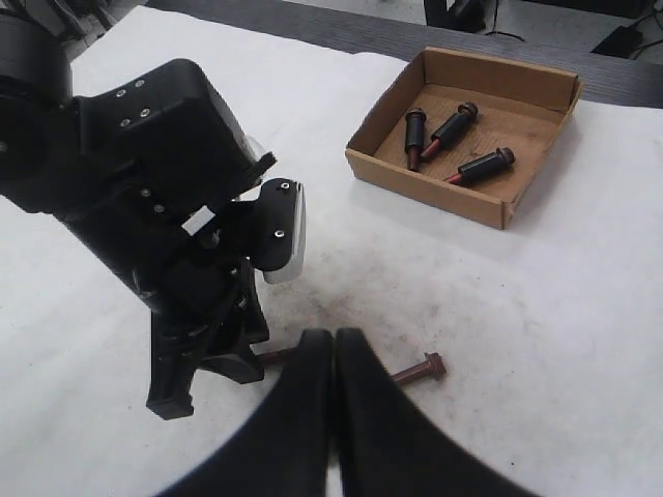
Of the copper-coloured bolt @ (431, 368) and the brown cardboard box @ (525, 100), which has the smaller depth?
copper-coloured bolt
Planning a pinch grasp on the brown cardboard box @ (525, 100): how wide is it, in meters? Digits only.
0.16
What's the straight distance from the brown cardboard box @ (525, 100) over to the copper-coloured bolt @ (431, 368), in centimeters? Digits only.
28
